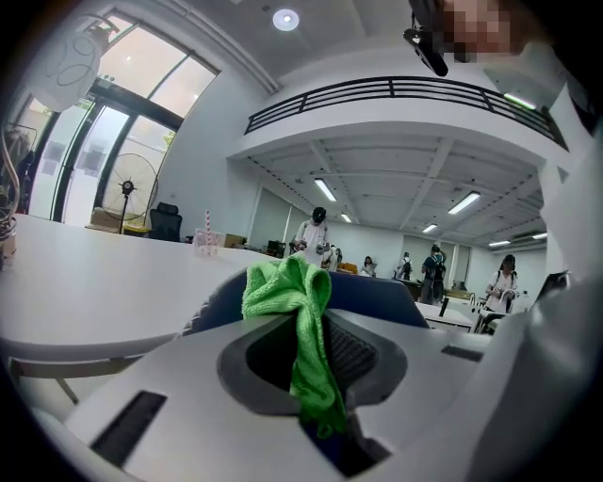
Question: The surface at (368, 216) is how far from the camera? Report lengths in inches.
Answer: ~195.8in

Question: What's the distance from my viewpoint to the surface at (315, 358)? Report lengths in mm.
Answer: ~77mm

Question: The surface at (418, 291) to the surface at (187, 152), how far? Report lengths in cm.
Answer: ~612.8cm

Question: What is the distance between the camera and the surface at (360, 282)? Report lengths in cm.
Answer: ~16.9cm

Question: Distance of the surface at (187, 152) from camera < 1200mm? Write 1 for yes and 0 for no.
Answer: 0

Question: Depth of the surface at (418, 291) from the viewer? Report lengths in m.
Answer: ~3.087m

